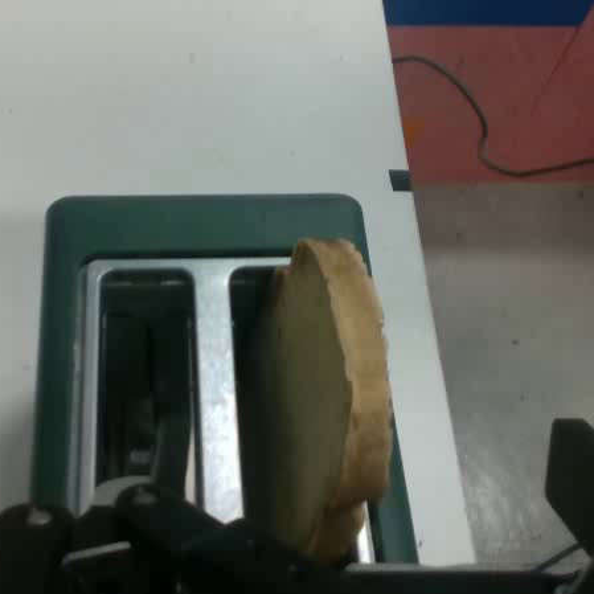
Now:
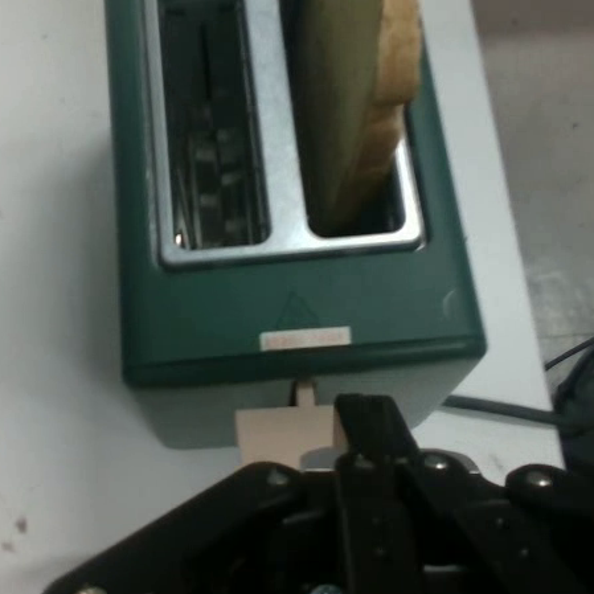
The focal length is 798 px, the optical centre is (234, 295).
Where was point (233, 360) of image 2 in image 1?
out of view
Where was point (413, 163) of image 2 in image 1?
[374, 539]
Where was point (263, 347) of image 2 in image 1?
out of view
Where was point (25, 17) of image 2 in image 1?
out of view
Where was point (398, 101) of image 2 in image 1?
[364, 499]
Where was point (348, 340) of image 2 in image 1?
out of view
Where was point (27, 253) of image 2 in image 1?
out of view
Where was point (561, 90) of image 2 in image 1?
[501, 306]
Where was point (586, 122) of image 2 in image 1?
[525, 339]
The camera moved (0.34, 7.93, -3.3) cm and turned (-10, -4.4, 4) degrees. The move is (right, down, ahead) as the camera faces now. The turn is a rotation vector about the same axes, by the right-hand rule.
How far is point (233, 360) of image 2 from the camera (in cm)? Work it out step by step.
Match in image 1: out of view, so can't triangulate
Estimated depth ≈ 27.3 cm
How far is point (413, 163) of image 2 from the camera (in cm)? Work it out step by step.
Match in image 1: (374, 539)
Lens distortion: small
Corrected for the turn = (374, 539) rotated by (10, 4.4, -4) degrees = (444, 384)
Parallax in y = 384 - 163 = 221 px
Pixels from centre = 384 - 295 = 89 px
Depth = (focal length * move down - pixels from centre * move ahead) / parallax = (798 * 7.93 - 89 * (-3.3)) / 221 = (6328.14 - (-293.7)) / 221 = 6621.84 / 221 = 30.0 cm
